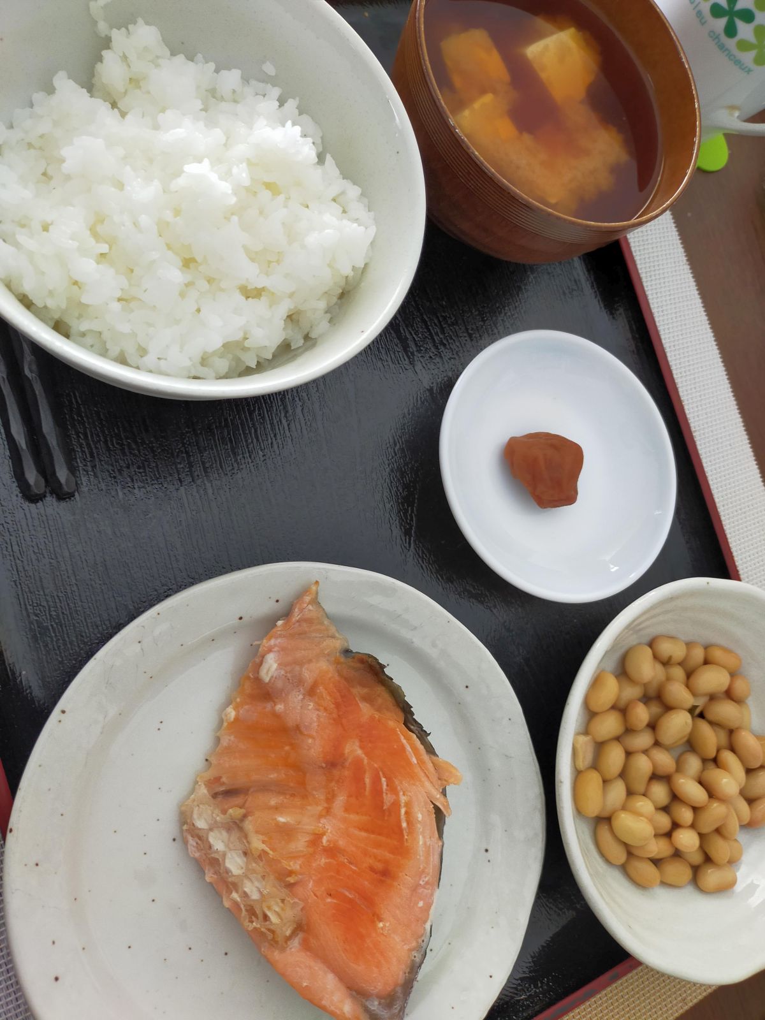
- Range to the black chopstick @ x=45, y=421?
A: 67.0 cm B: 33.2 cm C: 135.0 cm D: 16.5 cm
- B
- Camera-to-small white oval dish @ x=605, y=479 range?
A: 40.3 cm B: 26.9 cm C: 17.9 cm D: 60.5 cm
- A
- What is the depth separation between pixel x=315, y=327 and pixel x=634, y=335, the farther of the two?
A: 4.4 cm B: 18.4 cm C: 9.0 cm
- C
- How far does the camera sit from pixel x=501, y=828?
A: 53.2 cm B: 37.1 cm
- B
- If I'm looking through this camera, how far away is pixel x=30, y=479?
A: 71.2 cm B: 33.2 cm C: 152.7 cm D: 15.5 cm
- B
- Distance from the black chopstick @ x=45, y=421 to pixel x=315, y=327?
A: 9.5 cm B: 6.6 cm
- A
